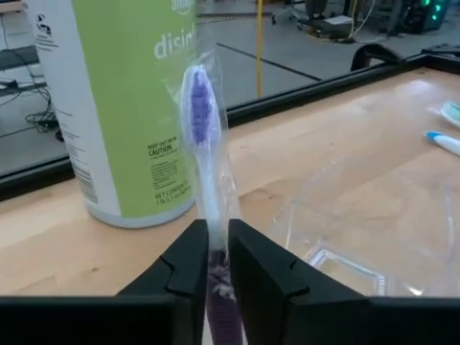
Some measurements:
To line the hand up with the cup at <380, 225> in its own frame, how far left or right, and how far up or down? 14.2 centimeters to the right, then 6.4 centimeters down.
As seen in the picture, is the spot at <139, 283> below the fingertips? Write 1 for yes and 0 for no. 1.
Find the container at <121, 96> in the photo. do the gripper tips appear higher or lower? Lower.
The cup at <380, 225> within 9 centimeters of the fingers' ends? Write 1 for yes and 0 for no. 0
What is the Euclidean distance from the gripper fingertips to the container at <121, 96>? 11.2 centimeters.
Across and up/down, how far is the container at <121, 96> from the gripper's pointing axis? 4.9 centimeters to the left, then 3.7 centimeters up.
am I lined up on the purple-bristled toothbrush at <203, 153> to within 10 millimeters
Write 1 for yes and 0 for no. 0
